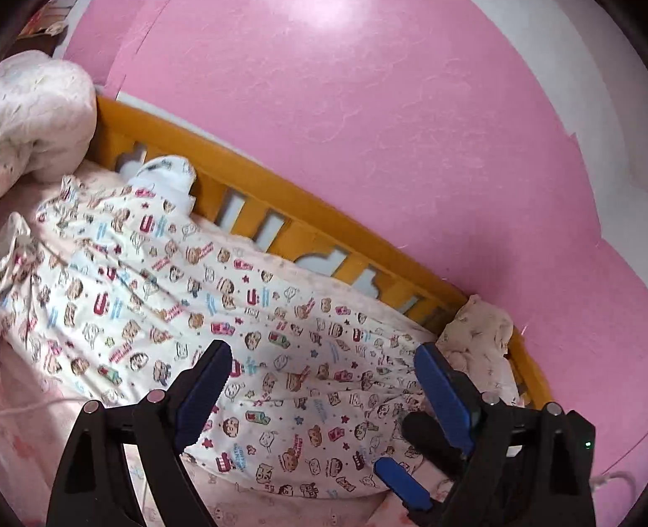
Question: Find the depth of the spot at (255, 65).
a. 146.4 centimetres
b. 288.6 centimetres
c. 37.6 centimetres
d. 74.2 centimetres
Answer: c.

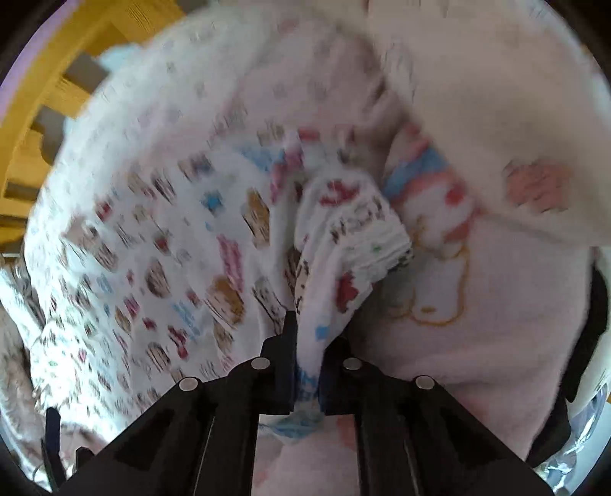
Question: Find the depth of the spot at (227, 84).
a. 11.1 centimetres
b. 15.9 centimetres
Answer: b.

